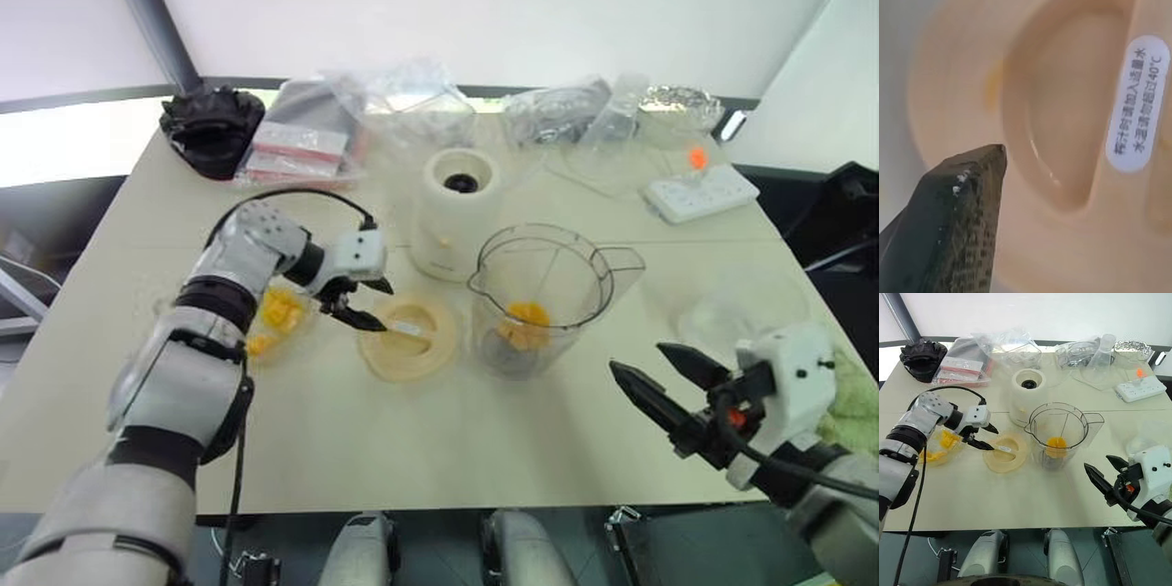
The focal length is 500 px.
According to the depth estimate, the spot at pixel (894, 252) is 7 cm from the camera.
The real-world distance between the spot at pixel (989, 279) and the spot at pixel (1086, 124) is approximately 6 cm.
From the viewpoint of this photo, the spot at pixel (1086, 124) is 14 cm away.
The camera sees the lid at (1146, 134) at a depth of 13 cm.
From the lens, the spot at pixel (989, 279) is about 9 cm away.
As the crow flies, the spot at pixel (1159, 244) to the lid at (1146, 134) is 3 cm.
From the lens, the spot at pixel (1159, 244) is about 13 cm away.
